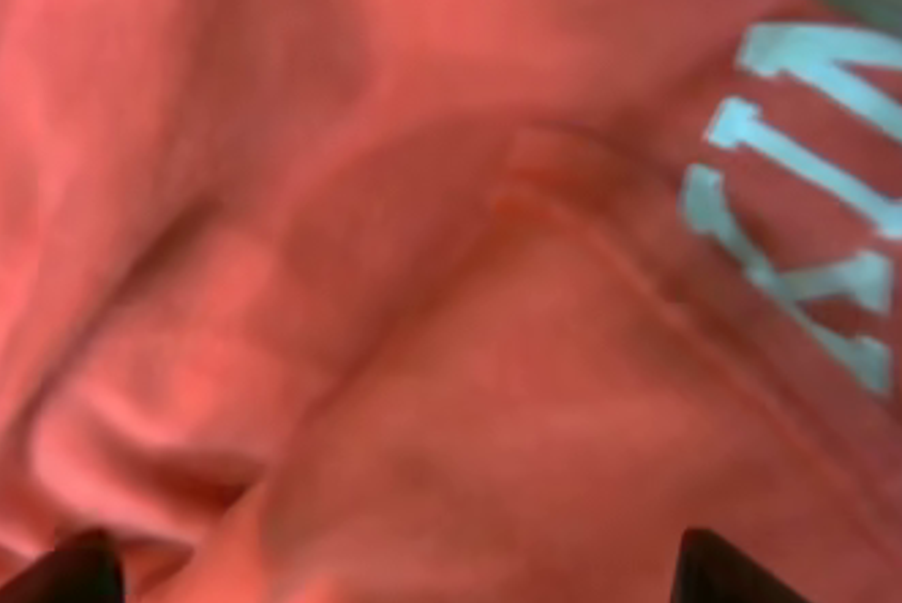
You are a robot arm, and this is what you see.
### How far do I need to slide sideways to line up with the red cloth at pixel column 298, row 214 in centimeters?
left: 1.7 cm

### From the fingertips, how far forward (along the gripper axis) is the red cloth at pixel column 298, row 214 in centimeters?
approximately 6.8 cm

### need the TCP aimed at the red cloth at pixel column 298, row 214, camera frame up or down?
up

